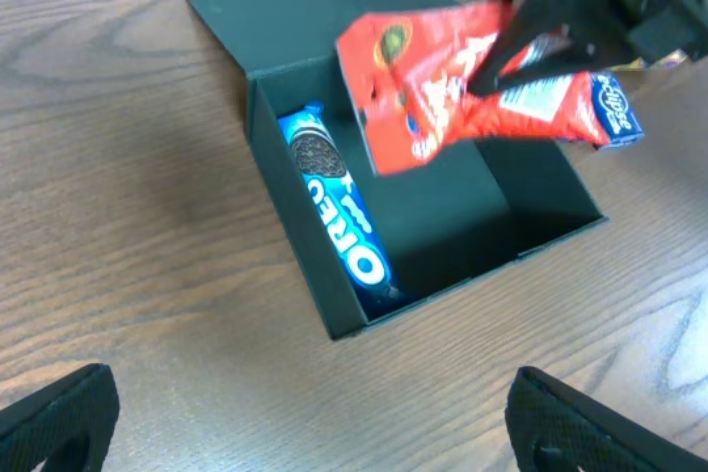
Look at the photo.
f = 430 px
I want to know the distance between the gripper fingertips and the blue Oreo biscuit packet @ (336, 197). Answer in inches. Say it as you would aloud.
Answer:
Nine inches.
To grab the box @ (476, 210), do I steer left or right?
Answer:
Right.
Give the along-axis distance from the fingertip plane to the box. Answer in inches. Say it as you would aloud.
Answer:
Eleven inches.
